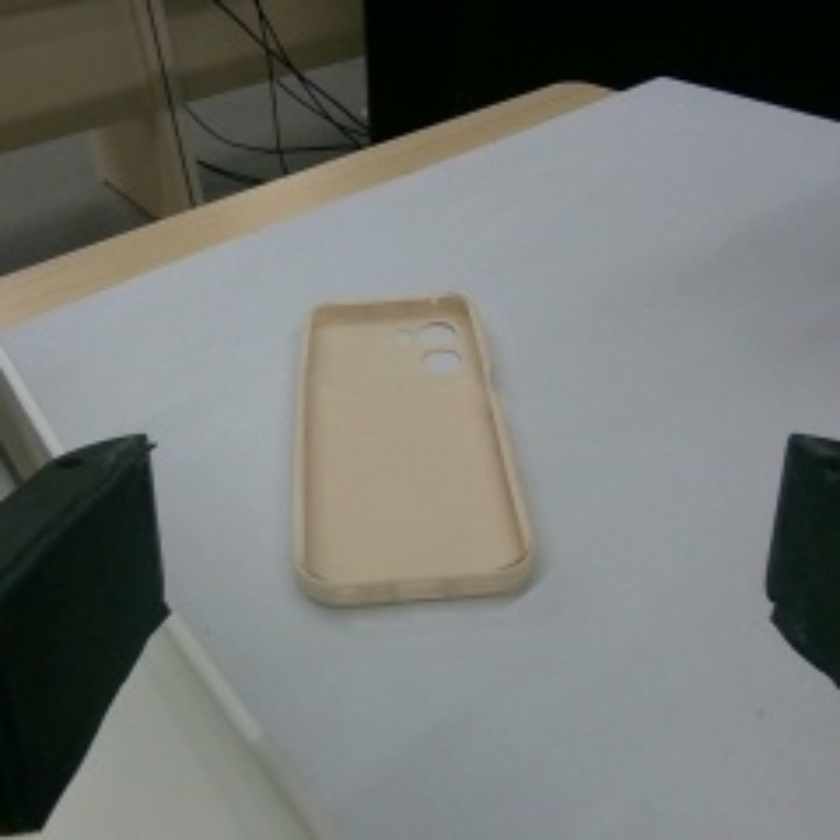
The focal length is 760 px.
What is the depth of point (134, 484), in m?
0.089
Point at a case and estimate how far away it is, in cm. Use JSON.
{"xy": [407, 453], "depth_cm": 30.1}
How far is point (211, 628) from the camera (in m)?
0.244
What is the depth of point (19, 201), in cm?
209.6
